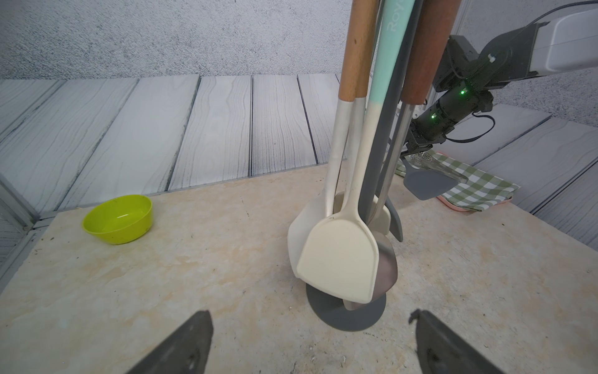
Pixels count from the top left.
State whether the mint-green handle appears left or right of the gripper.
Right.

Moving forward 7.9 centimeters along where it's aimed, does the hand stay short of the mint-green handle?
Yes.

Teleop check: in the wrist view, should I jog up or down to line up with the mint-green handle, and how far?
9.6 centimeters up.

